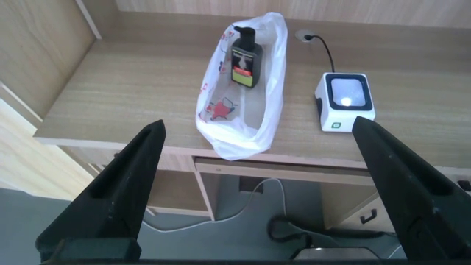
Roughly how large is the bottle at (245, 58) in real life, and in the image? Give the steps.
Actual size ≈ 12.9 cm
Edge pixels: (244, 85), (248, 27)
Size in pixels = √((248 - 244)² + (85 - 27)²) = 58 px
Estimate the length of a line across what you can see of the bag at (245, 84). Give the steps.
Actual size ≈ 15.0 cm
Edge pixels: (203, 76), (281, 92)
Size in pixels = √((281 - 203)² + (92 - 76)²) = 80 px
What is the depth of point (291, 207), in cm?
113.6
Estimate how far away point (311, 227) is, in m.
1.083
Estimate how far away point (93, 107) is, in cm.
54.2
